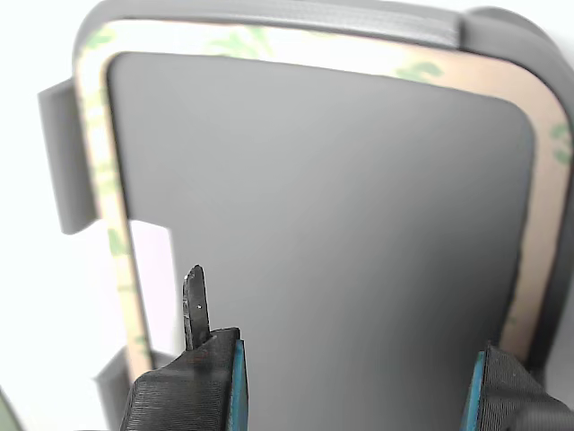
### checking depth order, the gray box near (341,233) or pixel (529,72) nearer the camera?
pixel (529,72)

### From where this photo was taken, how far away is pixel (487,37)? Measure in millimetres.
149 millimetres

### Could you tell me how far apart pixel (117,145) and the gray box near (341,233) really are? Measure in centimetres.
8.3 centimetres

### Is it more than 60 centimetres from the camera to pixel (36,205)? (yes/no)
no

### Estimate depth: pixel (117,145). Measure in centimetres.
20.6 centimetres

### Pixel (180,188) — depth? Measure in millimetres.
206 millimetres

